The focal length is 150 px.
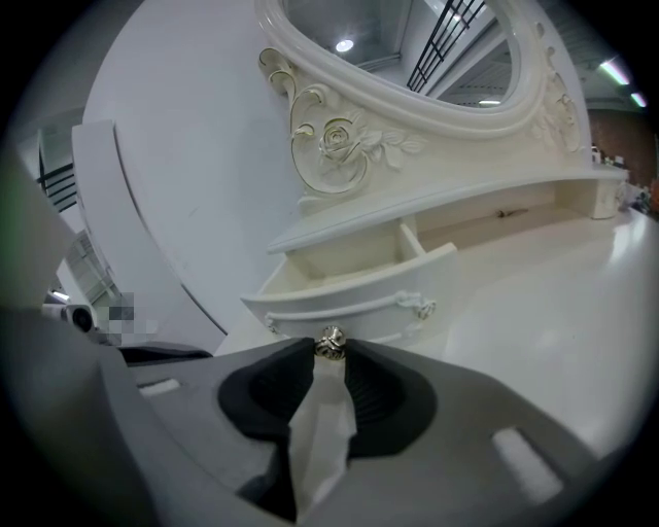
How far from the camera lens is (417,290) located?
0.093 metres

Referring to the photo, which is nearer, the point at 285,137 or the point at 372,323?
the point at 372,323

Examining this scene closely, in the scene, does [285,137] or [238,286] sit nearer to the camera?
[285,137]

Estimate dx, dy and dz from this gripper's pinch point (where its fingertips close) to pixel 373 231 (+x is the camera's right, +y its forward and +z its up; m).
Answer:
(0.052, 0.054, 0.087)

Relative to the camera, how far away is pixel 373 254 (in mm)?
182

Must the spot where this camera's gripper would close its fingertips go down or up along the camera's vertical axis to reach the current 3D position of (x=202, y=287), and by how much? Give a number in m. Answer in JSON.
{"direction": "down", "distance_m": 0.060}

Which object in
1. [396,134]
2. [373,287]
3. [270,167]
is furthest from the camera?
[270,167]

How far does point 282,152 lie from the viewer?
26.3cm

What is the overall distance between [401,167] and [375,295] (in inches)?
8.69

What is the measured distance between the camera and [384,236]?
0.534 ft

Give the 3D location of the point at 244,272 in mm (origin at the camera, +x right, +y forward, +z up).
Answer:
(-277, 460, -30)

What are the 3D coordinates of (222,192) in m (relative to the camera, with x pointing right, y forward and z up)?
(-0.277, 0.331, 0.180)

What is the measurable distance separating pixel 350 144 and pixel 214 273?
59.8cm

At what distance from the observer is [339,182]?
24.2 centimetres

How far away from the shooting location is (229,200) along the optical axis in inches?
13.34

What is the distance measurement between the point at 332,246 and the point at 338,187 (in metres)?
0.125

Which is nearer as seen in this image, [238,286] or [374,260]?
[374,260]

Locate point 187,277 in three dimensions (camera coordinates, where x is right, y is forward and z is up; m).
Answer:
(-0.672, 0.575, -0.068)

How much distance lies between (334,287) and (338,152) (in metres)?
0.205

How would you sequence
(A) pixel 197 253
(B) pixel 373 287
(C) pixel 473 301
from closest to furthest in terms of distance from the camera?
(B) pixel 373 287
(C) pixel 473 301
(A) pixel 197 253

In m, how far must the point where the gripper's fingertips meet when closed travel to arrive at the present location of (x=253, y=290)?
0.471

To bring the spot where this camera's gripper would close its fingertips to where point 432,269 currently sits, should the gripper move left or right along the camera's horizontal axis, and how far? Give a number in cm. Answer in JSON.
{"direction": "right", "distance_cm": 7.0}

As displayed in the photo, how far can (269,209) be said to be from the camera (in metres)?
0.334

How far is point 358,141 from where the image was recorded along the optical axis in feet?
0.633

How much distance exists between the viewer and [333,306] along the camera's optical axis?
0.105 metres

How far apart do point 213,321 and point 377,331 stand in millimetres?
993

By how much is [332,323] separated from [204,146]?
0.490 metres
